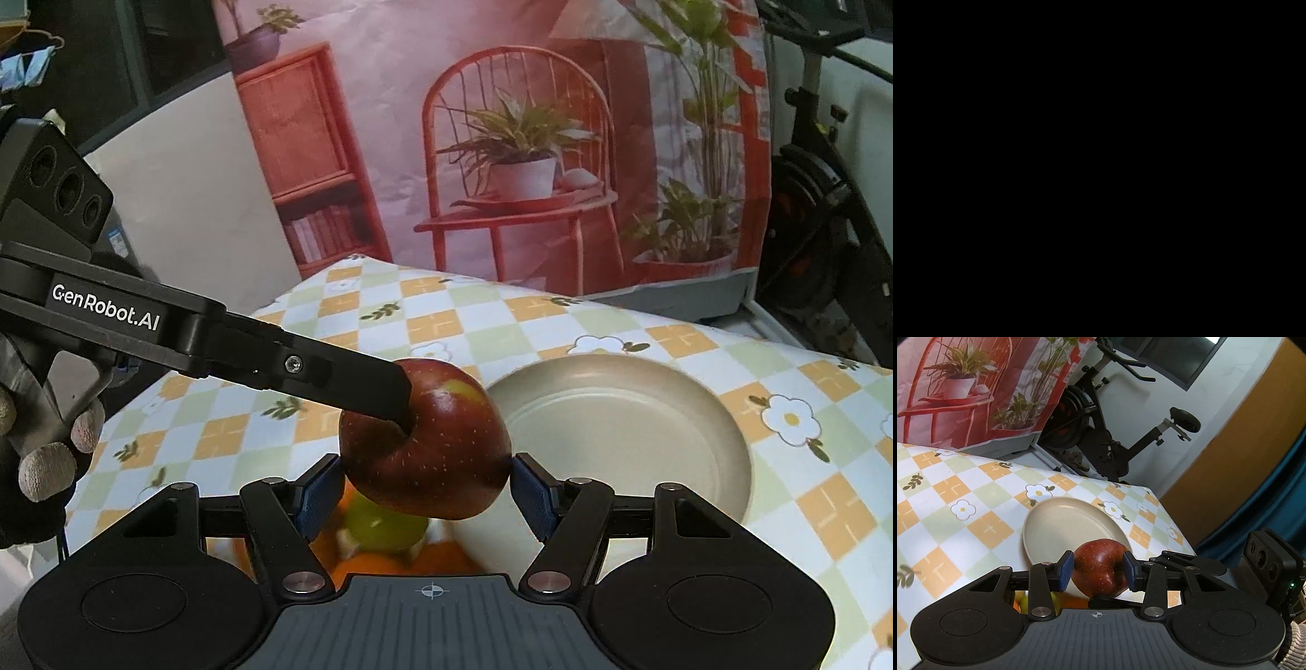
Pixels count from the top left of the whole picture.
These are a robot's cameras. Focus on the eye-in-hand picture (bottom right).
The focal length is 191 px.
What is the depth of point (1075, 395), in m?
1.10
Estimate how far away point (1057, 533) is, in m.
0.31
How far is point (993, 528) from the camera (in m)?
0.26
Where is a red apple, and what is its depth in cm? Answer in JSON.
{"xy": [1100, 567], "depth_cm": 14.3}
